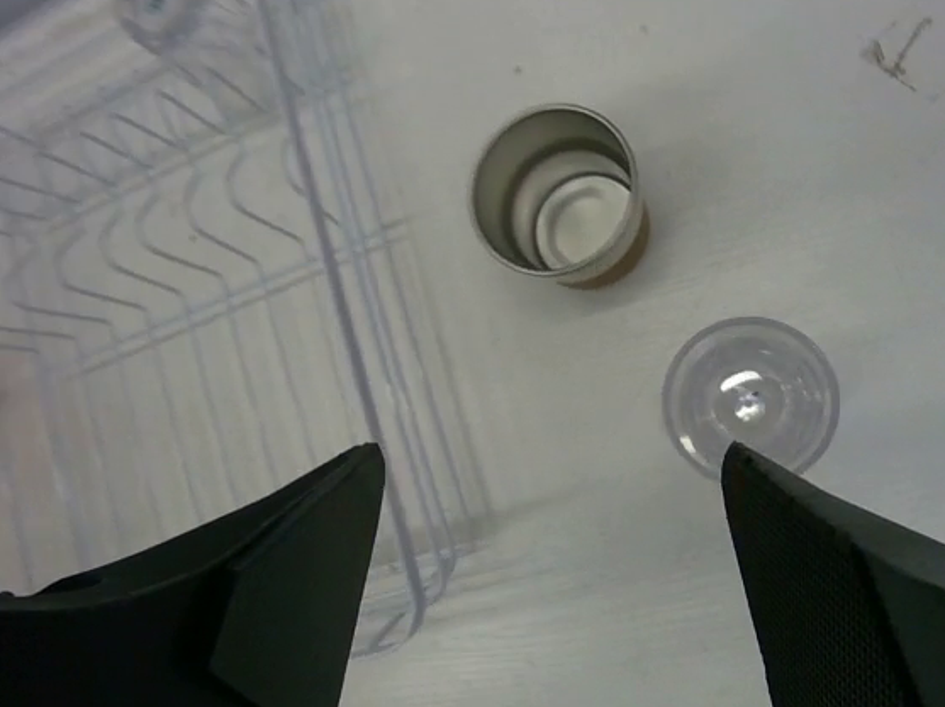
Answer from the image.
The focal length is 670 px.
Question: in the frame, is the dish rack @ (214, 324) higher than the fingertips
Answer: Yes.

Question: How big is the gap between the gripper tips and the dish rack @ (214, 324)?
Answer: My estimate: 37.0 centimeters.

